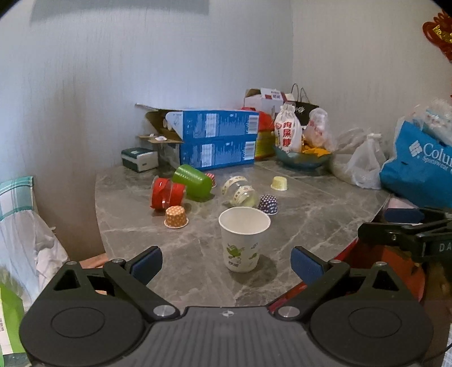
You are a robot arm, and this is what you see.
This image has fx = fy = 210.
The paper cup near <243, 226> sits 306 mm from the camera.
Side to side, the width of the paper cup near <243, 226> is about 54 mm.
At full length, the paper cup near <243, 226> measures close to 95 mm.
